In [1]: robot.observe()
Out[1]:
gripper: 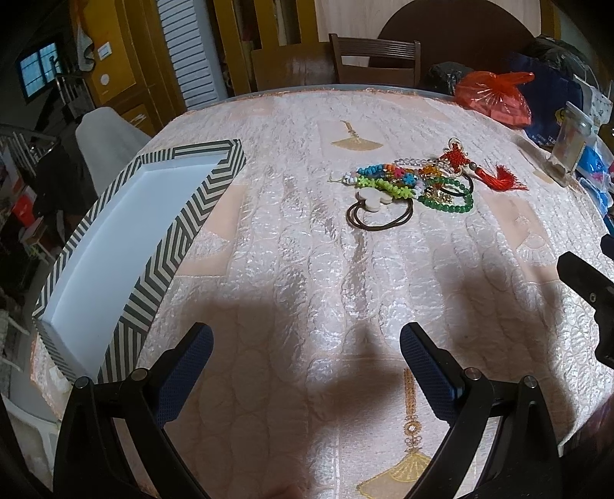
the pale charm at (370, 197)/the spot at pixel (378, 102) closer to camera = the pale charm at (370, 197)
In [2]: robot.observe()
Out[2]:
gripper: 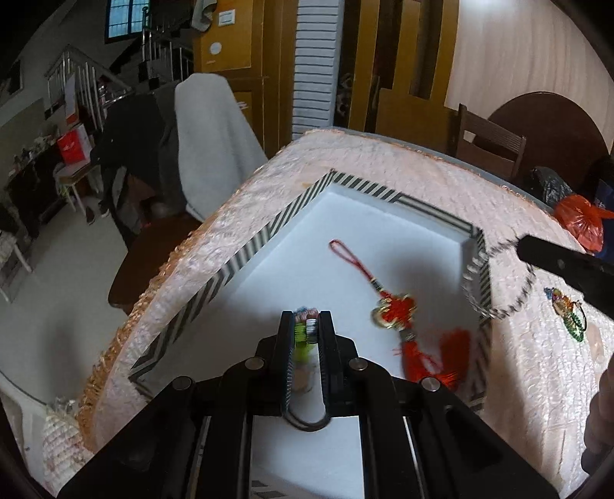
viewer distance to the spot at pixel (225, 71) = 31.5 in
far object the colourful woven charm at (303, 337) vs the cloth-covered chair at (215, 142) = the cloth-covered chair
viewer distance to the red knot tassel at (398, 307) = 8.0 in
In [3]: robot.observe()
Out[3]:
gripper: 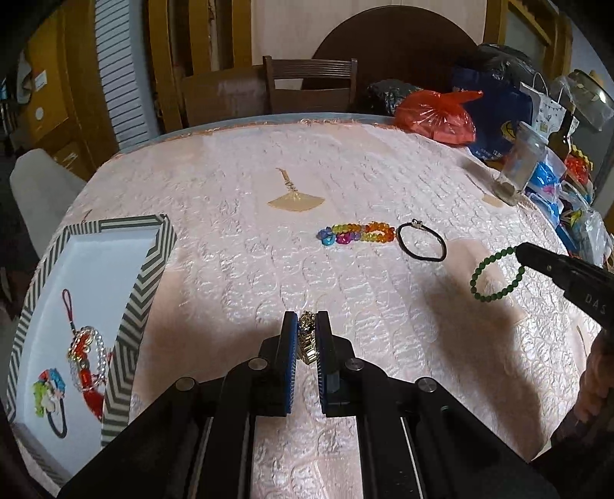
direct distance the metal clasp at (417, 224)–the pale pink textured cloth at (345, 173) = 5.6 in
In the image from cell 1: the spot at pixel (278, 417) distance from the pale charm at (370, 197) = 8.2 in
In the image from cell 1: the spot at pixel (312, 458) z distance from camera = 4.3 in
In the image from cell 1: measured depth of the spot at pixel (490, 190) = 9.2 in
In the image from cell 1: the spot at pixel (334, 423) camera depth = 4.8 in
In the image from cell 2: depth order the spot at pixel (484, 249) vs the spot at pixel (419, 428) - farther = the spot at pixel (484, 249)
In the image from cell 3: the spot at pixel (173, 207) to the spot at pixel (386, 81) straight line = 34.1 in
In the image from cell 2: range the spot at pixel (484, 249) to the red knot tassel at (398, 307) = 5.5 in
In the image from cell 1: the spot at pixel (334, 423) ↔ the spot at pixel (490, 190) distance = 12.4 in
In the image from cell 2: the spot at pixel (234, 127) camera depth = 27.6 in
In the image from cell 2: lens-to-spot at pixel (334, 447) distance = 4.8 in
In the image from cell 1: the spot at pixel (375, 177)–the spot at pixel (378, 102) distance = 12.6 in
